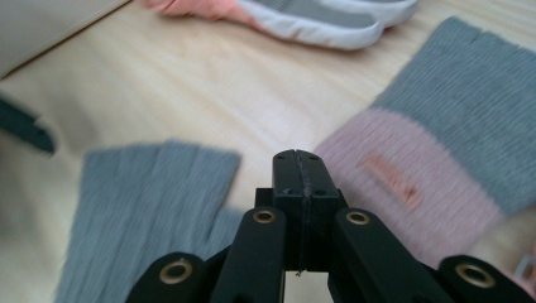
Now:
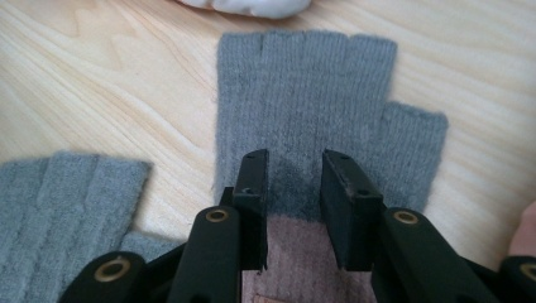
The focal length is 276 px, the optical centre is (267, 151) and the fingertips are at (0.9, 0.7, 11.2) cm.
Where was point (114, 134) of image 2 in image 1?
[210, 129]
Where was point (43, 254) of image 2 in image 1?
[156, 216]
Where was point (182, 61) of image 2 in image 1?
[266, 78]
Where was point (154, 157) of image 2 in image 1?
[244, 149]
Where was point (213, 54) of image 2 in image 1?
[292, 75]
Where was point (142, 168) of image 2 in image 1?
[235, 157]
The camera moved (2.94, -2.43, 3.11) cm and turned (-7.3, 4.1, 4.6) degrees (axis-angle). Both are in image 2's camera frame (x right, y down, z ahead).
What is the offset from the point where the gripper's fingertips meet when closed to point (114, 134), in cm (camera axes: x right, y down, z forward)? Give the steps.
Same point in image 1: (210, 129)
Lens distortion: small
Without the rotation = (210, 129) rotated by (7.3, -4.1, -4.6) degrees = (185, 98)
Parallax in x = 185 - 114 = 71 px
Pixels from centre = 185 - 267 = -82 px
Depth = (focal length × move right - pixels from centre × move ahead) / parallax = (276 × 2.94 - (-82) × 3.11) / 71 = (811.44 - (-255.02)) / 71 = 1066.46 / 71 = 15.0 cm
Right of the camera = (x - centre x) × depth / focal length = (114 - 267) × 15.0 / 276 = -8.3 cm
Down from the camera = (y - centre y) × depth / focal length = (134 - 151) × 15.0 / 276 = -0.9 cm
Offset = (right, down, depth) - fingertips = (-8.3, -0.9, 15.0) - (0.9, 0.7, 11.2) = (-9.2, -1.6, 3.8) cm
If I closed now, would that point be between the fingertips? no
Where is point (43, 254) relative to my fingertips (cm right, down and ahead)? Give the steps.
Same point in image 1: (156, 216)
Lens distortion: small
Without the rotation = (156, 216) rotated by (7.3, -4.1, -4.6) degrees = (140, 191)
Parallax in x = 140 - 43 = 97 px
Pixels from centre = 140 - 267 = -127 px
Depth = (focal length × move right - pixels from centre × move ahead) / parallax = (276 × 2.94 - (-127) × 3.11) / 97 = (811.44 - (-394.97)) / 97 = 1206.41 / 97 = 12.4 cm
Right of the camera ≈ -10.2 cm
Down from the camera ≈ 4.7 cm
Offset = (right, down, depth) - fingertips = (-10.2, 4.7, 12.4) - (0.9, 0.7, 11.2) = (-11.1, 4.0, 1.2) cm
If I closed now, would that point be between the fingertips? no
